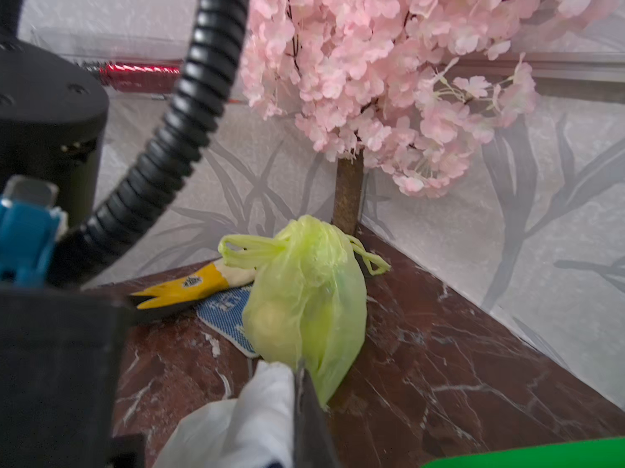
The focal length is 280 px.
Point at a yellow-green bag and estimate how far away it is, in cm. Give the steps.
Pixel: (304, 312)
Edges: (230, 235), (363, 341)
Size in pixels = sqrt((363 - 230)^2 + (341 - 235)^2) = 170 px
Actual size ≈ 21.0 cm
Distance from the camera = focal length * actual size / size in pixels = 280 * 21.0 / 170 = 34.6 cm
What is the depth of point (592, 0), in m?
0.276
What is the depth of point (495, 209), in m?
0.514
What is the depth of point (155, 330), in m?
0.464
